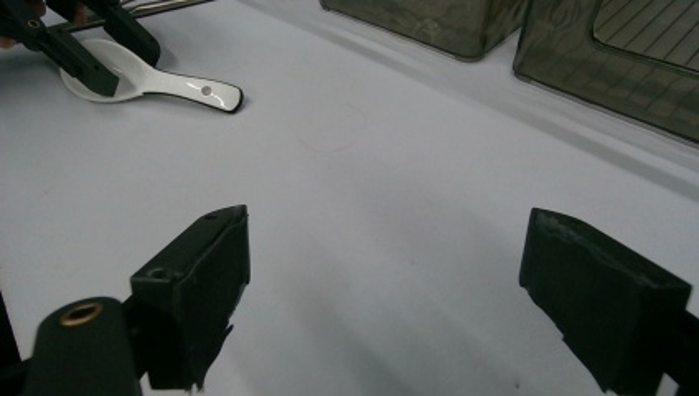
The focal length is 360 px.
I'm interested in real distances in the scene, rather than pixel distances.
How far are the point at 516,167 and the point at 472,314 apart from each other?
0.07m

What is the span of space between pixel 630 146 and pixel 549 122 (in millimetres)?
35

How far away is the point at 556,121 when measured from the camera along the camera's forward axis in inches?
7.04

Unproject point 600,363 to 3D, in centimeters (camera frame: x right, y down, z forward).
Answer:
(4.8, 3.2, 6.7)

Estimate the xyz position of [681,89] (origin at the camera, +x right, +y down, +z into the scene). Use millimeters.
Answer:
(141, -46, 151)

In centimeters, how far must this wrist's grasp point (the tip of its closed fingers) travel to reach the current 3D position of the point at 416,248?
4.1

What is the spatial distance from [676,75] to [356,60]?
6.42 inches

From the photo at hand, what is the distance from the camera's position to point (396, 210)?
15.9 cm

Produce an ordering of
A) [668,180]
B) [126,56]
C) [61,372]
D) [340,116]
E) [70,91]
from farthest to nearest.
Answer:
[70,91] → [126,56] → [340,116] → [668,180] → [61,372]

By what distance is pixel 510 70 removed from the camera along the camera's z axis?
0.685 ft

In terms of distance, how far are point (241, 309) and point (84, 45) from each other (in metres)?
0.23

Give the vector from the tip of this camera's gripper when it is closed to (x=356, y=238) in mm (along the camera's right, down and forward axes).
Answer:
(-5, 11, 41)

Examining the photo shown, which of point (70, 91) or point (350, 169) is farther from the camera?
point (70, 91)

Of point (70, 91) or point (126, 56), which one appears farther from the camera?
point (70, 91)

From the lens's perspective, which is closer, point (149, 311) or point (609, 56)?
point (149, 311)

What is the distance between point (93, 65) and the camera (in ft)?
0.73

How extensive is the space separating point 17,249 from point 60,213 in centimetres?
2.4

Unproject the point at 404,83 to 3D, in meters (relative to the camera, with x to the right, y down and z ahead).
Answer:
(0.033, -0.069, 0.215)

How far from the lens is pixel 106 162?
0.21 m

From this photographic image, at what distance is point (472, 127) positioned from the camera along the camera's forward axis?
184mm

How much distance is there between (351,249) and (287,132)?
0.09 m

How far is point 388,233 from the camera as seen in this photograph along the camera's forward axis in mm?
152

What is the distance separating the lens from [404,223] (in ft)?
0.51

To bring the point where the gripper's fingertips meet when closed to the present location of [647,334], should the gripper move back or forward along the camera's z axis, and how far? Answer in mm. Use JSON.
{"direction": "back", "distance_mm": 53}

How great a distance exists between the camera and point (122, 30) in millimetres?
249

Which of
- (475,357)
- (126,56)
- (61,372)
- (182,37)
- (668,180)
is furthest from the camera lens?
(182,37)

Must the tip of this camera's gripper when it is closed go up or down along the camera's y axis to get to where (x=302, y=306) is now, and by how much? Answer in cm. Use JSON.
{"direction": "down", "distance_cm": 3.5}
